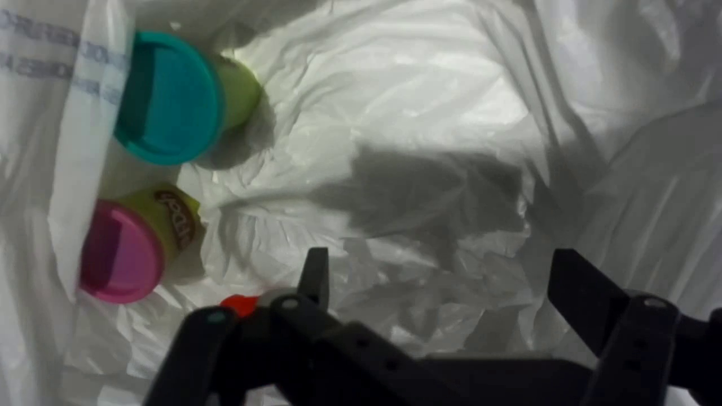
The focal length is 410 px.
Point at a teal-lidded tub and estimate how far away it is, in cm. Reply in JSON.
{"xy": [177, 99], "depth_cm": 15.8}
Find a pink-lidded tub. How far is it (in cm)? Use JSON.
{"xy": [137, 242], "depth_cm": 18.1}
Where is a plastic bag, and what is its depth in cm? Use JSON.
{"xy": [394, 101], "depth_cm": 19.0}
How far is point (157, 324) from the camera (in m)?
0.223
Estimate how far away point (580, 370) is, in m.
0.092
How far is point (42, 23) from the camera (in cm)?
13.0
